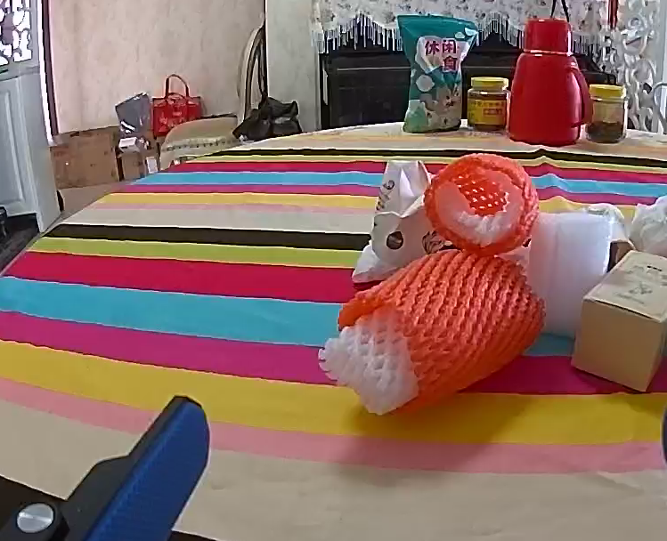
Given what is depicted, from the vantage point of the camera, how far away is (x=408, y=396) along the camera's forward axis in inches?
10.34

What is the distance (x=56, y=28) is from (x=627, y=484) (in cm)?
470.7

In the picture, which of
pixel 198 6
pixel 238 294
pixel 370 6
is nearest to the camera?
pixel 238 294

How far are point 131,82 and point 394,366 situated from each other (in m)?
4.314

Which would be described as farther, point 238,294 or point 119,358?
point 238,294

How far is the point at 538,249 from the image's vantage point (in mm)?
333

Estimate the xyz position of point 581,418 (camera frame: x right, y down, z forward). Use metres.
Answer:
(0.132, 0.083, 0.271)

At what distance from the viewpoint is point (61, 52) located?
3.799 meters

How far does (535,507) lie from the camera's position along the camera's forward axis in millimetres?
219

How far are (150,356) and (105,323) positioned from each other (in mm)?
74

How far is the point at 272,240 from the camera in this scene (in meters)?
0.551

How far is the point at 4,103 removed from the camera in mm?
2714

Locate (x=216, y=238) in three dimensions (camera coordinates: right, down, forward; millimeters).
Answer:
(-124, -33, 572)

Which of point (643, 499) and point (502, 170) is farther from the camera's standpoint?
point (502, 170)

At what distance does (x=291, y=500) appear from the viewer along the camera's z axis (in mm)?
241

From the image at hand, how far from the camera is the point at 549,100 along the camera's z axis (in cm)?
88.2

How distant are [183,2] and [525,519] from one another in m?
4.307

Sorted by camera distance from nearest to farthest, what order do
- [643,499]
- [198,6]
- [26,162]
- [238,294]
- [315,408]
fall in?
[643,499]
[315,408]
[238,294]
[26,162]
[198,6]

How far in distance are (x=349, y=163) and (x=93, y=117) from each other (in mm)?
3919

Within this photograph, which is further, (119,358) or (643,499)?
(119,358)

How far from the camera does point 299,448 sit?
27.5cm

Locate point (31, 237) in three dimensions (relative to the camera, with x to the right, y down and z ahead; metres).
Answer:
(-1.822, -0.174, 2.925)

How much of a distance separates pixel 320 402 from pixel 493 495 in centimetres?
11.6
